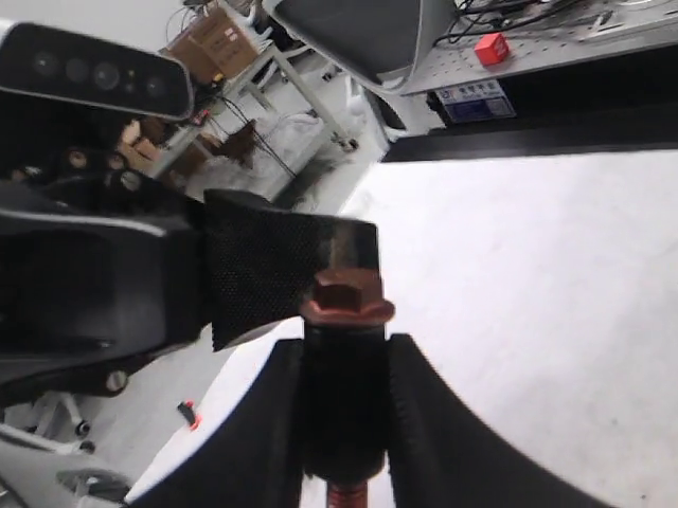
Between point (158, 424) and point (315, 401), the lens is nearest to point (315, 401).
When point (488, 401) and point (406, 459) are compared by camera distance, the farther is point (488, 401).
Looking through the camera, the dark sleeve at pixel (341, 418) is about 11 cm away.
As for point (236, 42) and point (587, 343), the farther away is point (236, 42).
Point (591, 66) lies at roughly 64 cm from the camera.
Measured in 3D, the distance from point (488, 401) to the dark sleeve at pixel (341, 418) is 39 cm.
